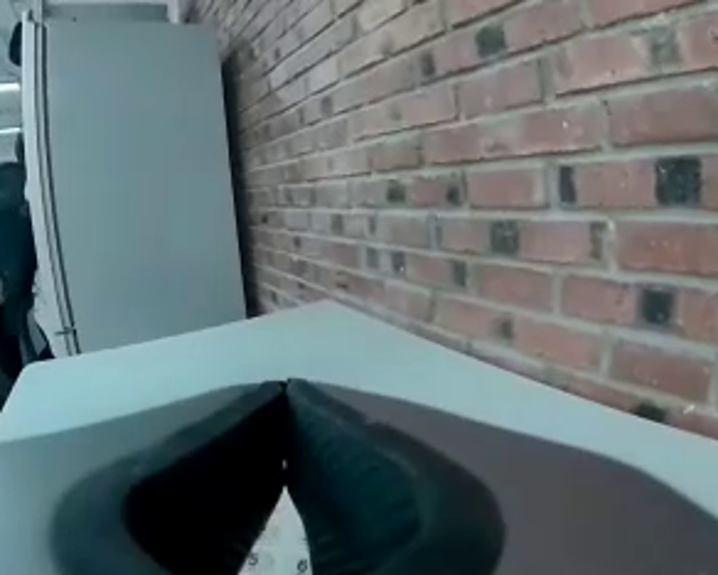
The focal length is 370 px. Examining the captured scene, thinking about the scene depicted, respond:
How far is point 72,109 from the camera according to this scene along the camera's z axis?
0.66 meters

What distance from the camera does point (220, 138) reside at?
0.92 meters

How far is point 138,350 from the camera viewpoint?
573 millimetres

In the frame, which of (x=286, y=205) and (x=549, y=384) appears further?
(x=286, y=205)

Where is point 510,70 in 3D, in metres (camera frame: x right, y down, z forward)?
(0.180, -0.234, 0.366)

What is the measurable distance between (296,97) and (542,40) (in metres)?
0.54

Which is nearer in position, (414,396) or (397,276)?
(414,396)

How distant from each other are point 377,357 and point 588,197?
0.34 meters

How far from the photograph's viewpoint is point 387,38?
1.582 ft

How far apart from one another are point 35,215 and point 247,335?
0.61 metres

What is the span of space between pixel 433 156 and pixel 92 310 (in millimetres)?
870

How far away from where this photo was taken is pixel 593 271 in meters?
0.37

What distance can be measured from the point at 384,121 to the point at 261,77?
48.2 centimetres

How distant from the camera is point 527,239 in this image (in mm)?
420

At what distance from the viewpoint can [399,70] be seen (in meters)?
0.49

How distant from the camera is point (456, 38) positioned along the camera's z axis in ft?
1.31

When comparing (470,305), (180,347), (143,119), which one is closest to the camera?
(470,305)

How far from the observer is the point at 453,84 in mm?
429

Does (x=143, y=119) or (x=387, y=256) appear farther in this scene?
(x=143, y=119)

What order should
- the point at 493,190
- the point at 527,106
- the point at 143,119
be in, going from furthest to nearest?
the point at 143,119, the point at 493,190, the point at 527,106

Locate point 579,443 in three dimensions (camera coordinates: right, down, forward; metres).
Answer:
(0.210, 0.153, 0.340)

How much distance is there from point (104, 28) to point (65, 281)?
670 millimetres

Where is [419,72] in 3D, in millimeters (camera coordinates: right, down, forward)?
(94, -292, 462)
